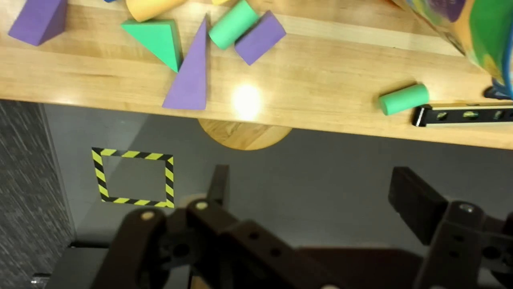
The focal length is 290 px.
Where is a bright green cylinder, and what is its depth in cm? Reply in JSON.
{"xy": [404, 98], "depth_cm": 51.2}
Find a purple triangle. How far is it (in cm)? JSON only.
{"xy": [190, 76], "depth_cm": 47.2}
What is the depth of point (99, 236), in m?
2.25
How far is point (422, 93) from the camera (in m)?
0.50
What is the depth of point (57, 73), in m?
0.50
